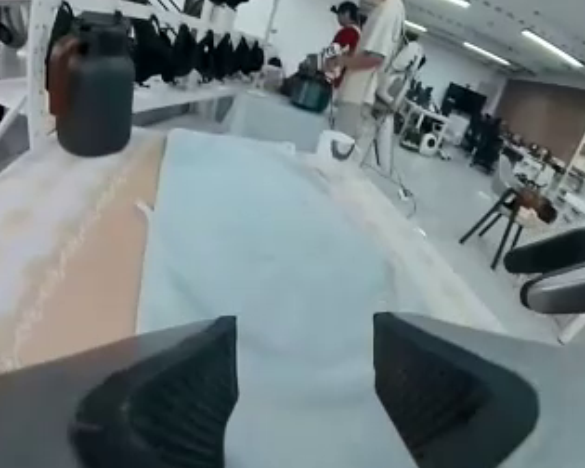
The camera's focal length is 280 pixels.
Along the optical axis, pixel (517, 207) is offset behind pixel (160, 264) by 1497 mm.
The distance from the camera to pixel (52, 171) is 349 mm.
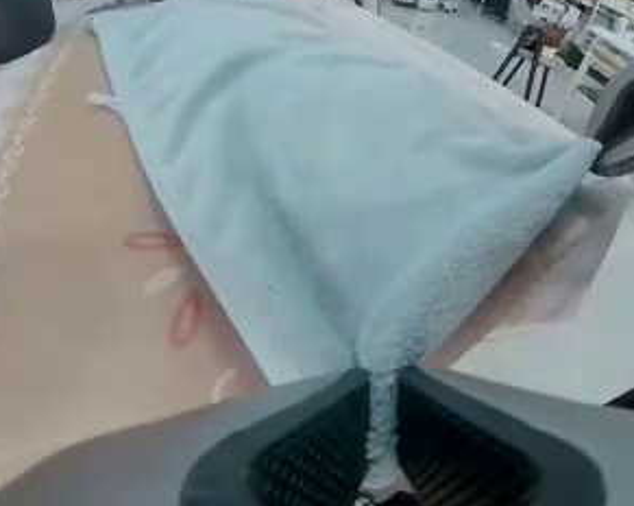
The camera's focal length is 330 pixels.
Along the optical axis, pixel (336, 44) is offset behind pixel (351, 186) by 144 mm.
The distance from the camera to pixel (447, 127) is 241 mm.
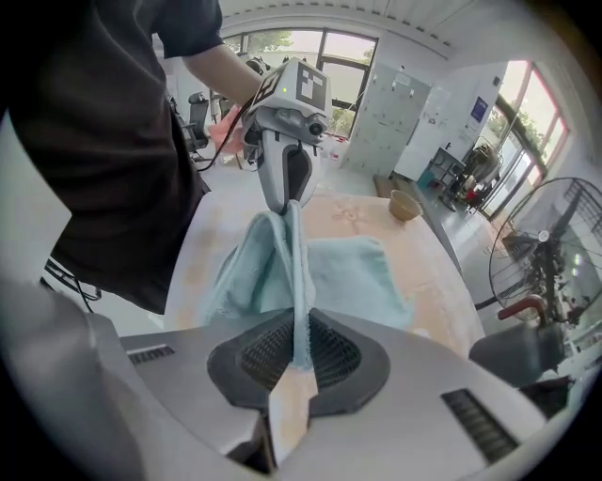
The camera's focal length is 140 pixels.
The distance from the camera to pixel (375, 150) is 2052 mm.
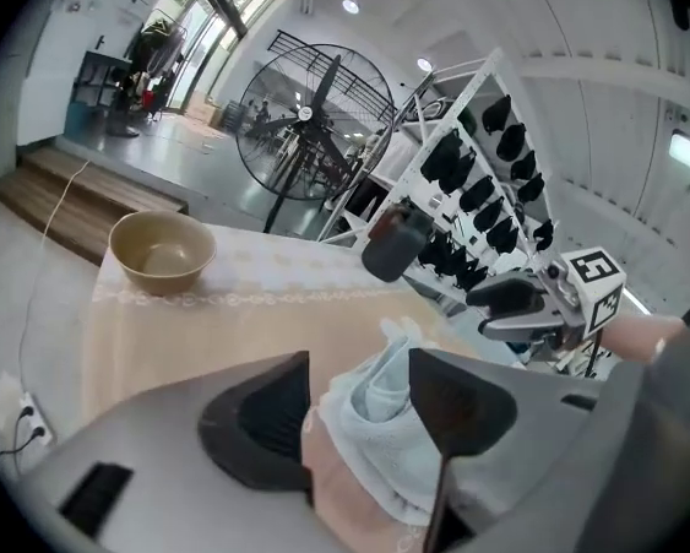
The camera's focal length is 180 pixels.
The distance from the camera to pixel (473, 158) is 721 mm.
